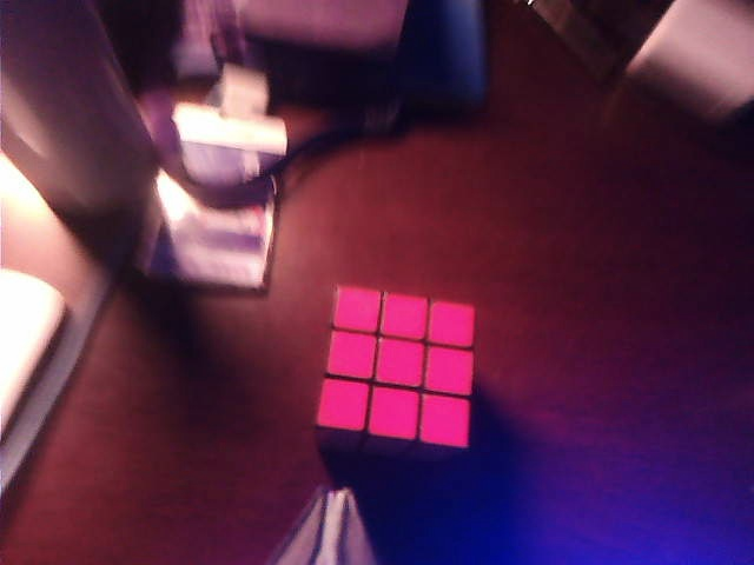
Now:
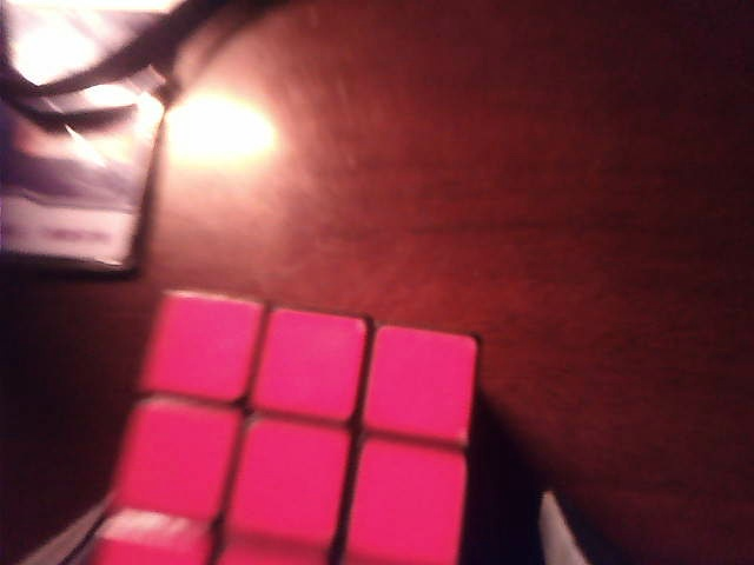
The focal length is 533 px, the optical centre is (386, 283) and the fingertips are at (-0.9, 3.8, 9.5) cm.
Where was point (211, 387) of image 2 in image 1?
[362, 327]
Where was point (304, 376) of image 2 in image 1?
[402, 321]
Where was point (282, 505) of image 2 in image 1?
[396, 368]
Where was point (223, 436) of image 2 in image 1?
[370, 345]
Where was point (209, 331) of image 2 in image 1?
[358, 304]
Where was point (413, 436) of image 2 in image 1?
[449, 345]
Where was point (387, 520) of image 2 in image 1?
[441, 375]
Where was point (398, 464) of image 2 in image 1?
[444, 355]
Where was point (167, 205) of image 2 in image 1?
[280, 260]
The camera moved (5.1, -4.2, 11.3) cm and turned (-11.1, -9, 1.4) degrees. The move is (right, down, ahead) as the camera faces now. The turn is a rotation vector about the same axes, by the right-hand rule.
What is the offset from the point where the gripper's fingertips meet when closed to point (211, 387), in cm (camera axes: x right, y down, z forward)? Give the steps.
Match in image 1: (362, 327)
Lens distortion: small
Without the rotation = (362, 327) rotated by (11.1, 9, -1.4) degrees = (446, 223)
Disparity in x = 446 - 211 = 235 px
Pixels from centre = 446 - 386 = 60 px
Depth = (focal length · move right - pixels from centre · move ahead) / disparity = (533 · 5.1 - 60 · 11.3) / 235 = (2718.3 - 678) / 235 = 2040.3 / 235 = 8.7 cm
Right of the camera = (x - centre x) · depth / focal length = (211 - 386) · 8.7 / 533 = -2.9 cm
Down from the camera = (y - centre y) · depth / focal length = (387 - 283) · 8.7 / 533 = 1.7 cm
From the fingertips = (right, down, depth) - fingertips = (-2.9, 1.7, 8.7) - (-0.9, 3.8, 9.5) = (-2.0, -2.1, -0.8) cm
Would closing now pinch that exact spot? no
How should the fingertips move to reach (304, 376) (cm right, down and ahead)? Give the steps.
Match in image 1: (402, 321)
Lens distortion: small
Without the rotation = (402, 321) rotated by (11.1, 9, -1.4) degrees = (487, 215)
Disparity in x = 487 - 304 = 183 px
Pixels from centre = 487 - 386 = 101 px
Depth = (focal length · move right - pixels from centre · move ahead) / disparity = (533 · 5.1 - 101 · 11.3) / 183 = (2718.3 - 1141.3) / 183 = 1577 / 183 = 8.6 cm
Right of the camera = (x - centre x) · depth / focal length = (304 - 386) · 8.6 / 533 = -1.3 cm
Down from the camera = (y - centre y) · depth / focal length = (376 - 283) · 8.6 / 533 = 1.5 cm
From the fingertips = (right, down, depth) - fingertips = (-1.3, 1.5, 8.6) - (-0.9, 3.8, 9.5) = (-0.4, -2.3, -0.9) cm
Would closing now pinch that exact spot? no
